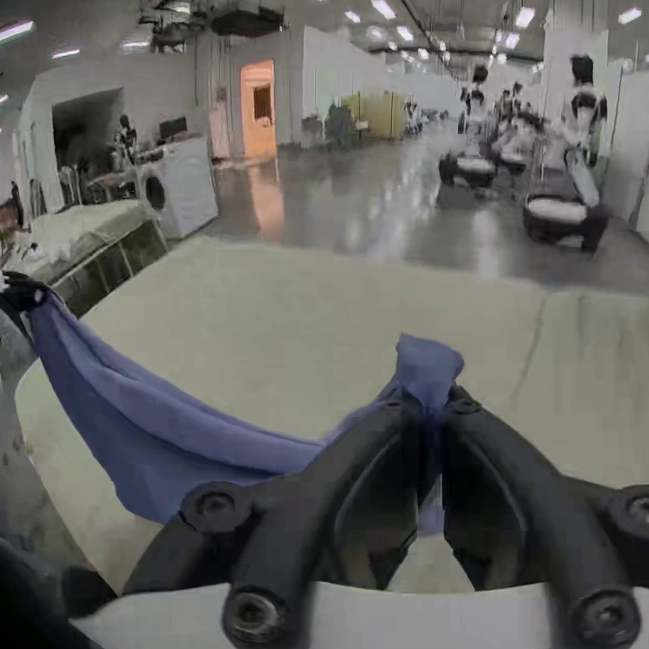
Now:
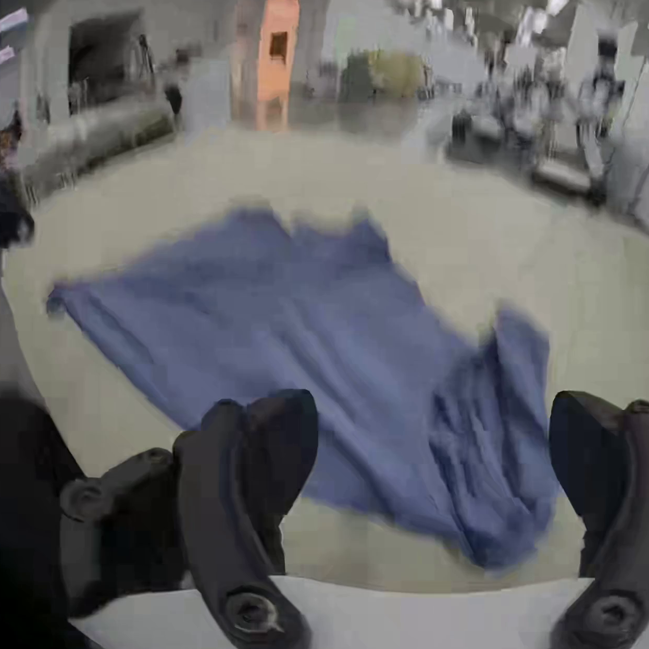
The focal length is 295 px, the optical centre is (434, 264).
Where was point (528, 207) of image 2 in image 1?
[513, 298]
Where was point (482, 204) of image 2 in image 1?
[459, 314]
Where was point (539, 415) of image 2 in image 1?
hidden
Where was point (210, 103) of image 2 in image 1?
[192, 189]
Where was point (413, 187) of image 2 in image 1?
[381, 308]
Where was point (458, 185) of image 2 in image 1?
[434, 286]
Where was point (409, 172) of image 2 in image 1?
[380, 280]
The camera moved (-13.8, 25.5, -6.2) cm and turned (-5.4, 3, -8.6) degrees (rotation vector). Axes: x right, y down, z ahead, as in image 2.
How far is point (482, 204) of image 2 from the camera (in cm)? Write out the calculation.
In image 1: (459, 314)
Lens distortion: small
With the camera's turn undone = (459, 314) rotated by (5.4, -3, 8.6) degrees = (438, 288)
Disparity in y = 288 - 204 = 84 px
Pixels from centre = 288 - 264 = 24 px
Depth = (focal length × move down - pixels from centre × move ahead) / disparity = (295 × 25.5 - 24 × (-6.2)) / 84 = (7522.5 - (-148.8)) / 84 = 7671.3 / 84 = 91.3 cm
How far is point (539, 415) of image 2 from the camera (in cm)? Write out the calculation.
In image 1: hidden, so can't triangulate
Estimated depth ≈ 29.4 cm
